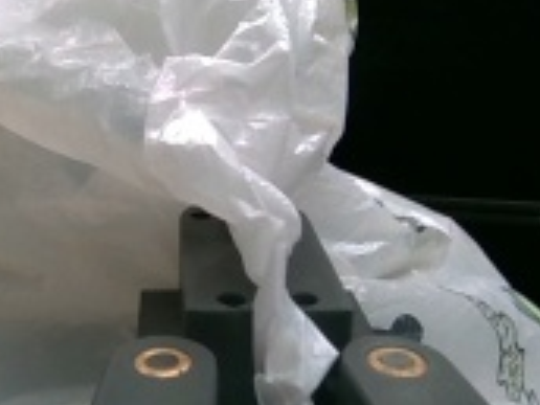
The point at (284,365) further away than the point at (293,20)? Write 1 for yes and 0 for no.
0
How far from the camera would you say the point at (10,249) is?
126mm
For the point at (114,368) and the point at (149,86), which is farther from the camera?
the point at (149,86)
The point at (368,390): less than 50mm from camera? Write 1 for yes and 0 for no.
0
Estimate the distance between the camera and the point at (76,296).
129mm
